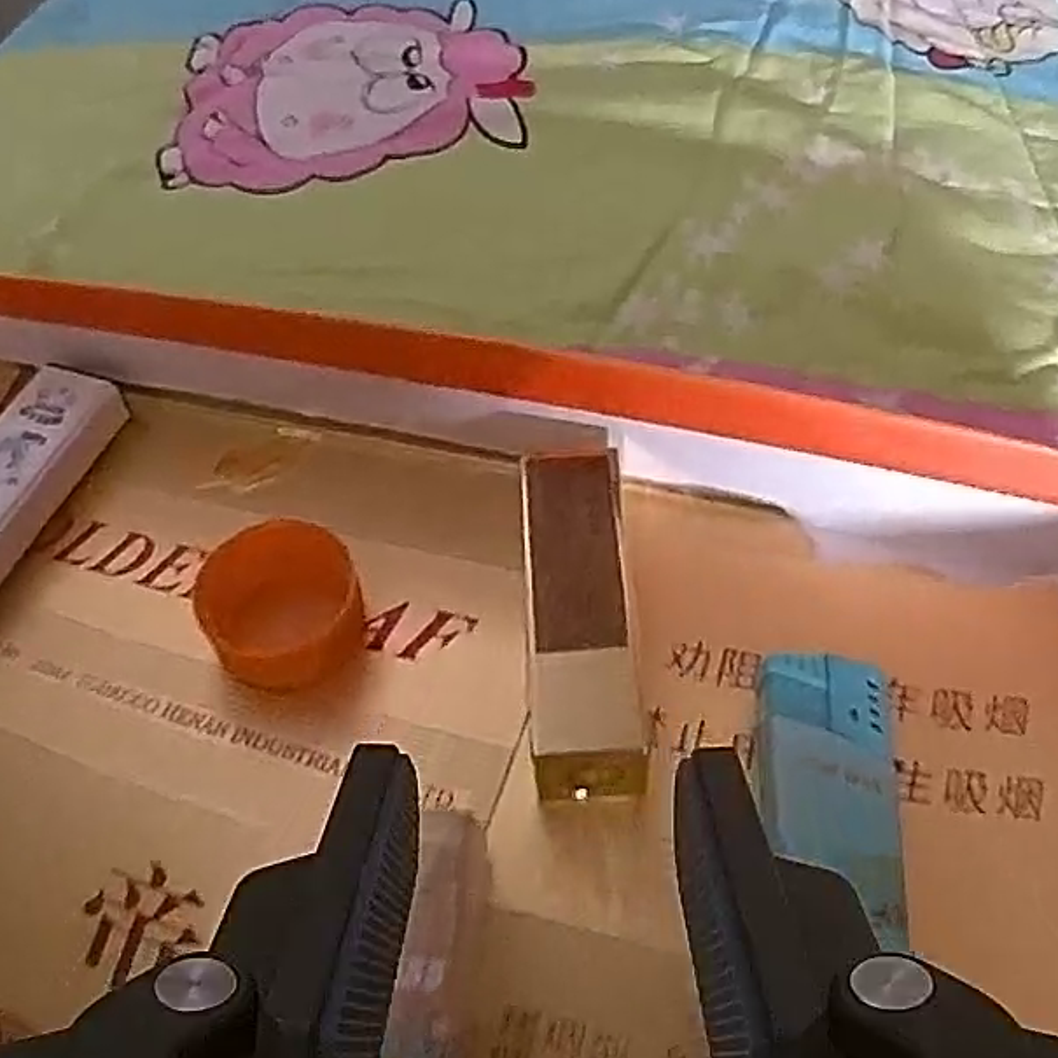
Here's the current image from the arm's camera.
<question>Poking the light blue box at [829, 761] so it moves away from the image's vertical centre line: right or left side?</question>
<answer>left</answer>
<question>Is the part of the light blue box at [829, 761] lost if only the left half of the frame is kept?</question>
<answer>yes</answer>
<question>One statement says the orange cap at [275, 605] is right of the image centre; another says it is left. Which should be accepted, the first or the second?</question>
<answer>the second</answer>
